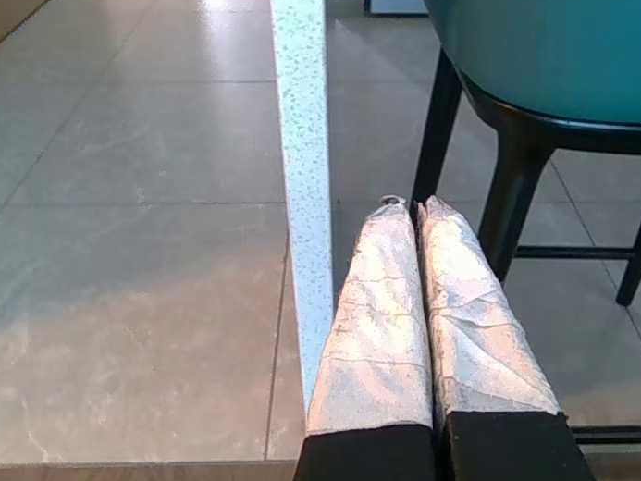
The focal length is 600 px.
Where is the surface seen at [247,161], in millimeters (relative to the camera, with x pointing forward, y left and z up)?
(1395, 164, 181)

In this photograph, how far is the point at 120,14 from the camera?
7.110 feet

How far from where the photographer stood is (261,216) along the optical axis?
1.232 m

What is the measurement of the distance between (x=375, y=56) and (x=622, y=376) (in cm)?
125.5

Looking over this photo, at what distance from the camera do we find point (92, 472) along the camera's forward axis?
806mm

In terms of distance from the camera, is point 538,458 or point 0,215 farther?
point 0,215

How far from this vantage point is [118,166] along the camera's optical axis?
4.575 ft

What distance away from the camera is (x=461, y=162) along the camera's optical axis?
4.525 ft

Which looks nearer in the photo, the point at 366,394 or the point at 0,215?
the point at 366,394

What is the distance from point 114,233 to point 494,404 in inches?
47.41

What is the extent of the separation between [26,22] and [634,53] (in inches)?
87.14

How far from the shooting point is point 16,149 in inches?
57.54

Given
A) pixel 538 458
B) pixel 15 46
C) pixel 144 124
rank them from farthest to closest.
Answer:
pixel 15 46 > pixel 144 124 > pixel 538 458

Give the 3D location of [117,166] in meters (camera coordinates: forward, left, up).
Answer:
(1.395, 0.457, 0.168)

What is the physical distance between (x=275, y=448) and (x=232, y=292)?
323mm

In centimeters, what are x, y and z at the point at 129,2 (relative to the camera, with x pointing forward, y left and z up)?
(225.1, 69.0, 86.8)

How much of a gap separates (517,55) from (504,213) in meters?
0.157

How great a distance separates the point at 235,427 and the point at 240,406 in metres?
0.036

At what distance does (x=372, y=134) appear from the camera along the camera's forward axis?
57.90 inches

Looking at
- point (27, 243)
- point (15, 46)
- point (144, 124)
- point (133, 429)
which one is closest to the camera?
point (133, 429)

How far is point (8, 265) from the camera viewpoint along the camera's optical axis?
1.138 metres

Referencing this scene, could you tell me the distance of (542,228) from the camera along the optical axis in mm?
1185

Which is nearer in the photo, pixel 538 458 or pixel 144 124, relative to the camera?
pixel 538 458
